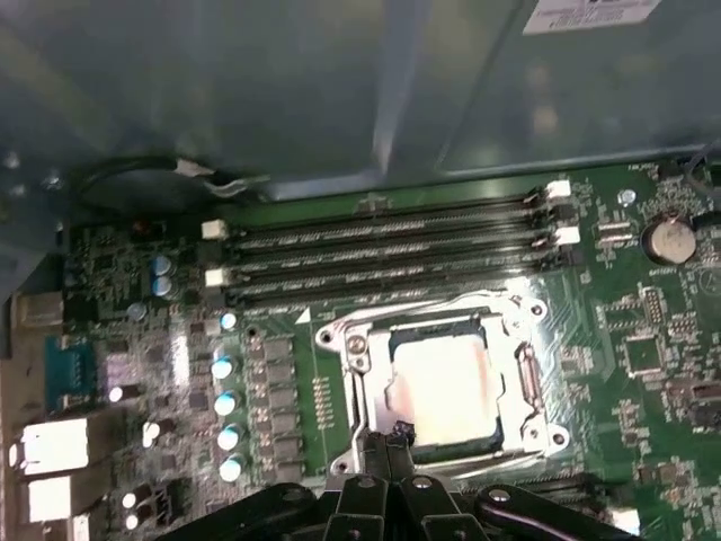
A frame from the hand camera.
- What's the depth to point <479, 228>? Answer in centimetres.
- It's 20.4 centimetres away.
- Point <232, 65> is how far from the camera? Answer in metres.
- I'd estimate 0.109 metres.
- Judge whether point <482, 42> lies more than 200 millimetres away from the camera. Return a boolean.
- False
